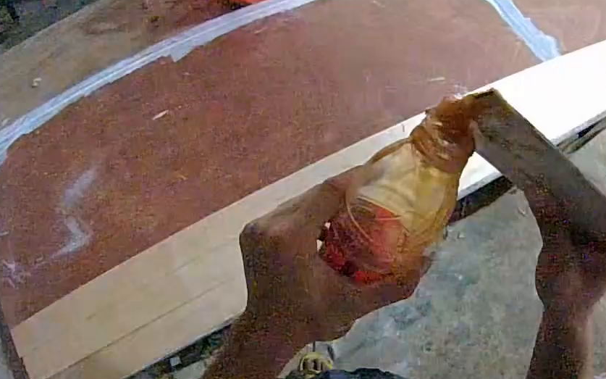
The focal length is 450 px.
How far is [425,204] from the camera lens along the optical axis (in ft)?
0.771

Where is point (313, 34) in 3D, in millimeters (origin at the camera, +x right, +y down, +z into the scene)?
(16, -281, 775)

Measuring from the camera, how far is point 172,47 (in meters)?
0.757

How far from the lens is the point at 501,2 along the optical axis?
84.1cm

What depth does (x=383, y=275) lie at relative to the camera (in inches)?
10.74

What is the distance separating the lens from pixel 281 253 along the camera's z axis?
278mm

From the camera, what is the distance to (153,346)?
22.15 inches

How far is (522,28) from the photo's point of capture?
0.814 metres

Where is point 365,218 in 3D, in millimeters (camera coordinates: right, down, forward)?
(38, 18, 271)

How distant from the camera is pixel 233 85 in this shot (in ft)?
2.379

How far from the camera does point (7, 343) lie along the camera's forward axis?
0.566 metres
